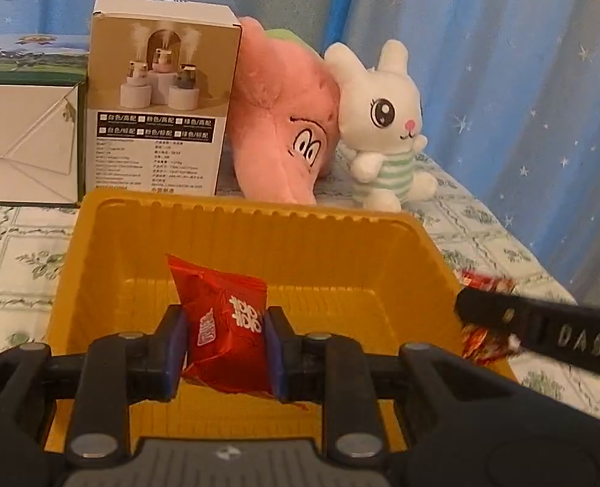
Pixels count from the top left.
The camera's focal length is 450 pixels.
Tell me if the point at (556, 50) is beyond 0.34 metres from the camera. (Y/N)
Y
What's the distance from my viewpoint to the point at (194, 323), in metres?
0.141 metres
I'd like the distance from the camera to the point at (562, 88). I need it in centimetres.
72.5 centimetres
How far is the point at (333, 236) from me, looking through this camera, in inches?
14.6 inches
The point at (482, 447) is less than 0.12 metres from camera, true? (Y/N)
Y
